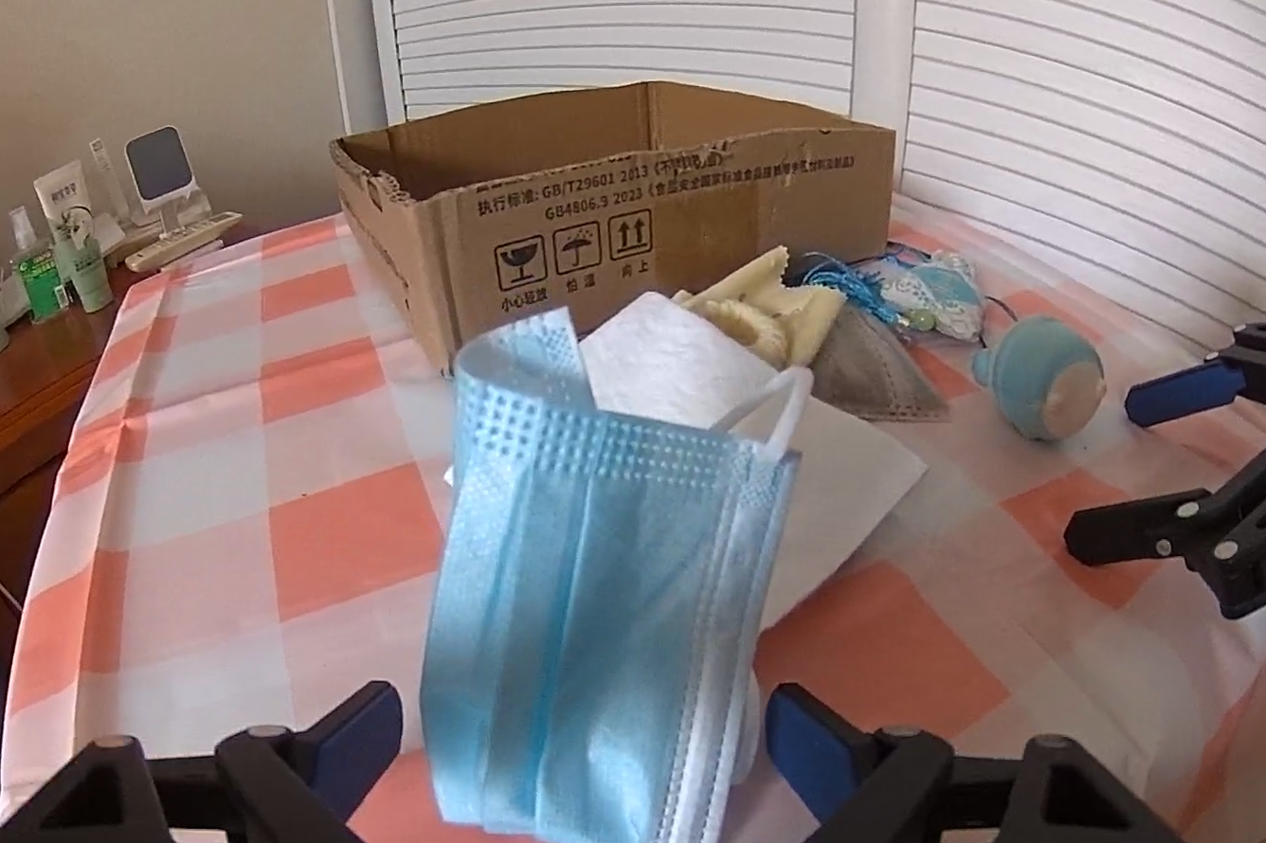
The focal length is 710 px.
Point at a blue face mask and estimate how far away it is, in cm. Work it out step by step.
Pixel: (605, 567)
Endpoints: (443, 557), (759, 616)
Size in the image = √((759 − 443)² + (616 − 557)²) = 321 px
True size ≈ 5.7 cm
Depth = focal length × true size ÷ size in the image = 710 × 5.7 ÷ 321 = 12.6 cm
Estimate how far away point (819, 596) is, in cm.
18.3
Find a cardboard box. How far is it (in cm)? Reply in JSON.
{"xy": [500, 212], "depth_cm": 23.8}
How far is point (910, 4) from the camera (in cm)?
38.8
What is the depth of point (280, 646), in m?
0.185
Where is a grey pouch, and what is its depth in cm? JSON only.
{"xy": [864, 370], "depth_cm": 24.5}
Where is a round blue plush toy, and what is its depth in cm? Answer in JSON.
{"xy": [1043, 375], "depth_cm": 20.7}
